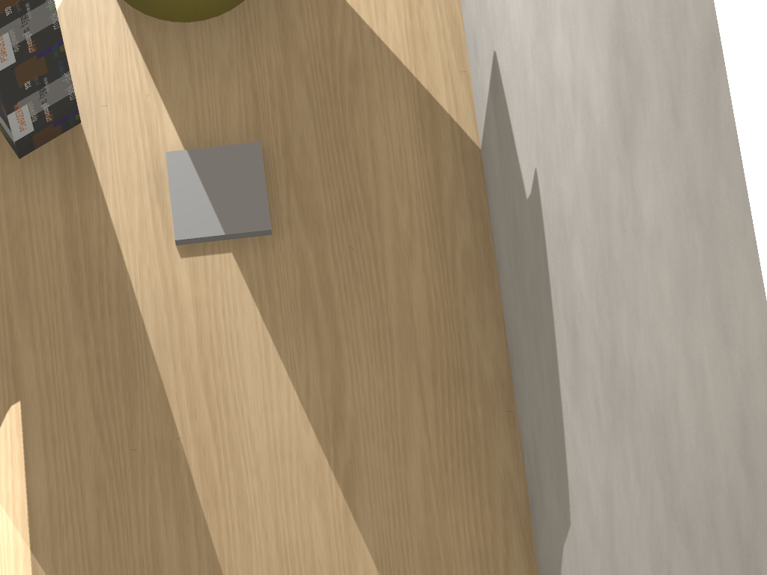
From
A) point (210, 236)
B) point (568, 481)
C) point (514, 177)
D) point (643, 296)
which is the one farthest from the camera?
point (210, 236)

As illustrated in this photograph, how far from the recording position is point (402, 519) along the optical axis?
1214 millimetres

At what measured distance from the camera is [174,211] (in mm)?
1260

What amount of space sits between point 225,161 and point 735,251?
637 millimetres

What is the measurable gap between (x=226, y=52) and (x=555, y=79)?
1.170ft

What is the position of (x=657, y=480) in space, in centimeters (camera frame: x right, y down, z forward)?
(8.7, 6.2, 82.4)

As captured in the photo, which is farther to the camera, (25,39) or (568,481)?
(25,39)

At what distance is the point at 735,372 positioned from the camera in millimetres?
674

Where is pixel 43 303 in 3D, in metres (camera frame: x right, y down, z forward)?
(-0.165, 0.008, 1.249)

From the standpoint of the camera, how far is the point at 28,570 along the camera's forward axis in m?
1.202

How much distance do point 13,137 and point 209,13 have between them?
0.123 m

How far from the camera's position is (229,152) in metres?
1.272

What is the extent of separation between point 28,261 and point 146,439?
0.109 metres

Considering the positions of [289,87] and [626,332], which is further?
[289,87]

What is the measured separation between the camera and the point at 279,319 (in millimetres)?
1249

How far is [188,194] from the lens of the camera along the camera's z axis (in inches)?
49.75

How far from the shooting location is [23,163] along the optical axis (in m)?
1.275

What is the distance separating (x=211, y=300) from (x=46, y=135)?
0.386 feet

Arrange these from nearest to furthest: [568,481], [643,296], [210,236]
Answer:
[643,296], [568,481], [210,236]

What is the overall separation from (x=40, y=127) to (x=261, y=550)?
0.773ft

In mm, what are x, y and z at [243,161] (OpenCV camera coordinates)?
(-69, -62, 1270)

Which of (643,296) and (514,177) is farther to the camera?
(514,177)

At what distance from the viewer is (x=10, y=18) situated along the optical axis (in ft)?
3.766
